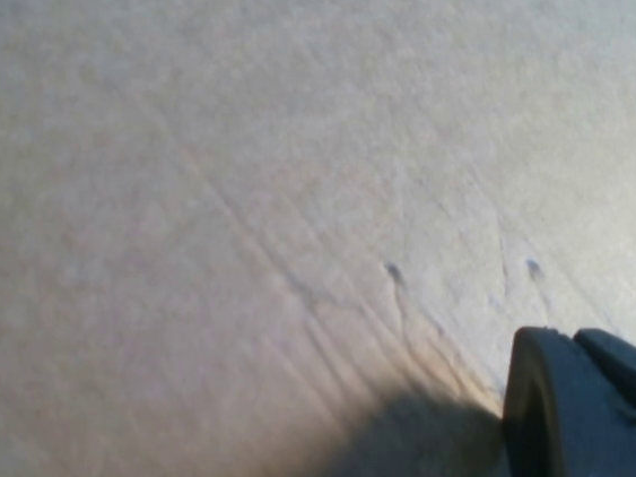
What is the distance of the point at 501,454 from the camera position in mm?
120

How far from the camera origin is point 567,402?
91 millimetres

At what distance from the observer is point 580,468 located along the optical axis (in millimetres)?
76

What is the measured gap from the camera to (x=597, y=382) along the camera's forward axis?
9.7 centimetres

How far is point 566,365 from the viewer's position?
10.2 cm

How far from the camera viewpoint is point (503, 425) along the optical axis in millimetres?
121

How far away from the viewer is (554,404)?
0.09 m
